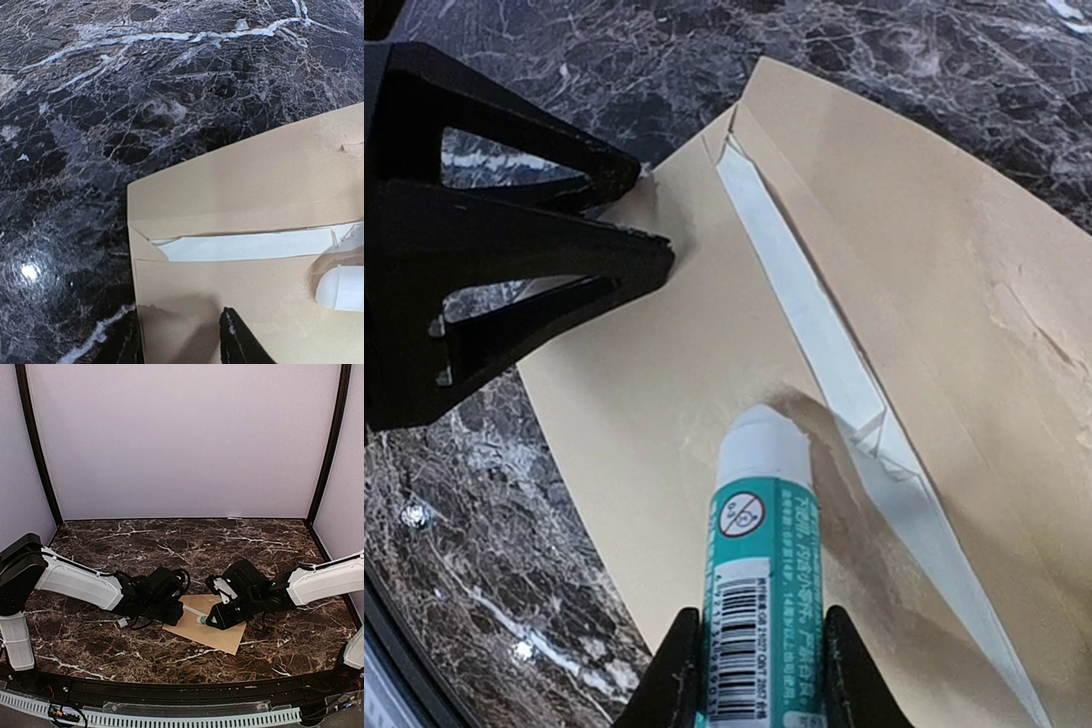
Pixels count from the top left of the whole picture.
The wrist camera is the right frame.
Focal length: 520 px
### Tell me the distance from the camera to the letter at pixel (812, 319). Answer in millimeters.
125

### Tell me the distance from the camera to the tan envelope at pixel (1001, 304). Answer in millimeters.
106

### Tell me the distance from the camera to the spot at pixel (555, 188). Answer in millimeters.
145

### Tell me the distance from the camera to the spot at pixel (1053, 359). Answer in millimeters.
100

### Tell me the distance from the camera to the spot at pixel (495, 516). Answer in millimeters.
173

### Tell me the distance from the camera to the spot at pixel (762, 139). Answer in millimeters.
135

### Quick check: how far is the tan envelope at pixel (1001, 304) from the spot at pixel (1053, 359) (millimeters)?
18

